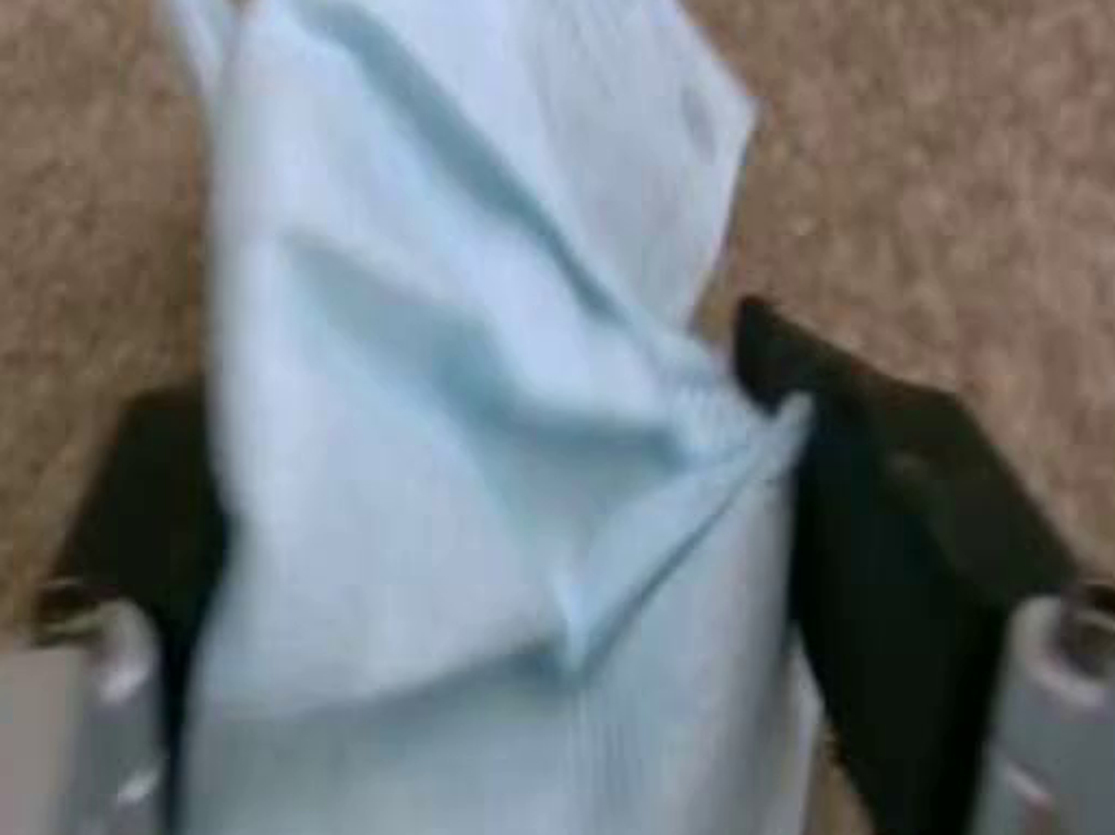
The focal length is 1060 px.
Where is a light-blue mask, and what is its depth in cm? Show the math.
Location: (489, 480)
Edges: (214, 466), (801, 452)
Apparent size = sqrt((801 - 214)^2 + (466 - 452)^2) = 587 px
Actual size ≈ 6.1 cm
Distance from the camera = focal length * actual size / apparent size = 1060 * 6.1 / 587 = 11.0 cm
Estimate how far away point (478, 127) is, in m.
0.118
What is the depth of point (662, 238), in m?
0.132
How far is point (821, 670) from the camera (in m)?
0.104
